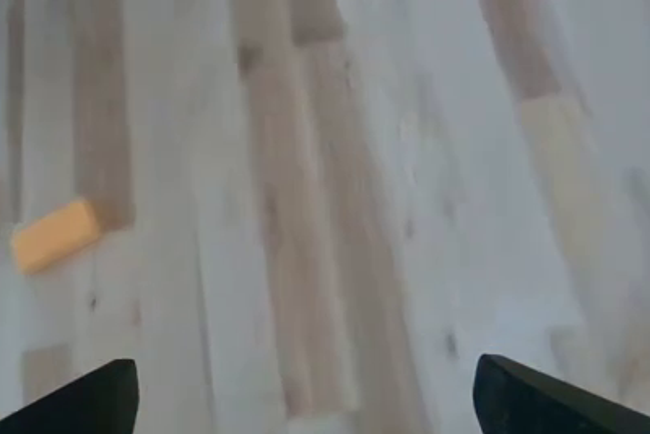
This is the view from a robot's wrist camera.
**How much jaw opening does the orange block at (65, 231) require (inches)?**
The orange block at (65, 231) is approximately 1.3 inches in width.

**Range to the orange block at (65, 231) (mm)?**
In camera coordinates, the orange block at (65, 231) has a depth of 365 millimetres.

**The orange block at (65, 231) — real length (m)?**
At its longest, the orange block at (65, 231) measures roughly 0.064 metres.

